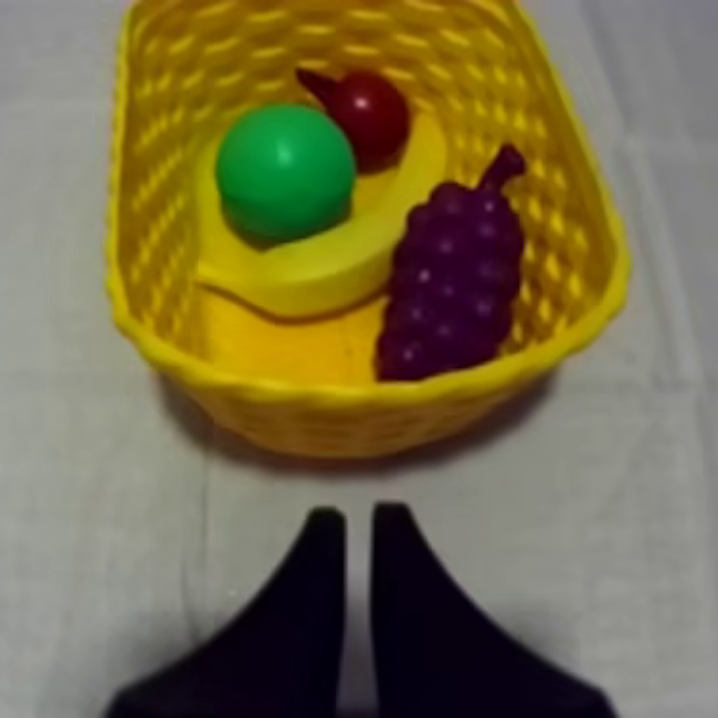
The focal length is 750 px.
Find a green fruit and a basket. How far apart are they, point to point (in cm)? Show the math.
Green fruit: pixel (283, 168), depth ~ 30.7 cm
Basket: pixel (212, 54), depth ~ 32.7 cm
Difference in the image plane ~ 7.6 cm
Depth difference = 32.7 - 30.7 = 2.0 cm
Total distance = sqrt(difference in the image plane**2 + depth difference**2) = sqrt(7.6**2 + 2.0**2) = 7.9 cm
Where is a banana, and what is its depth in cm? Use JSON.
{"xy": [306, 277], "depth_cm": 31.3}
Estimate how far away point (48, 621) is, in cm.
26.9
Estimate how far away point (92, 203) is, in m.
0.355
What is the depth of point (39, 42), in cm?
40.1
